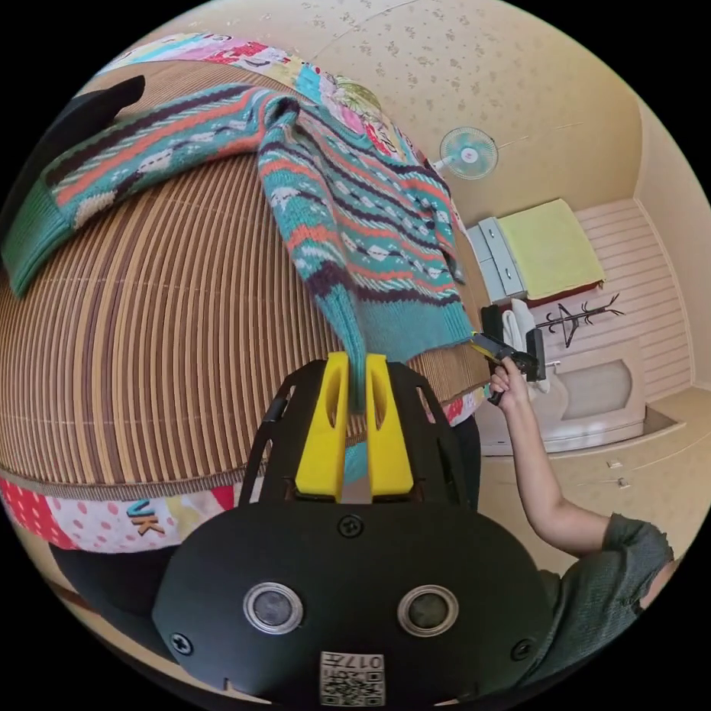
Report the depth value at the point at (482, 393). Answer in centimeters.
It's about 76.4 centimeters away.

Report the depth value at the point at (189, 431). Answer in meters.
Its depth is about 0.151 meters.

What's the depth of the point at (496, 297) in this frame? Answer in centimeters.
About 217.7 centimeters from the camera.

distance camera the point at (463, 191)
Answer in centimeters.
176.0 centimeters.

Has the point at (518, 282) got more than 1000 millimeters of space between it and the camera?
yes

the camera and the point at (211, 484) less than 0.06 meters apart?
no

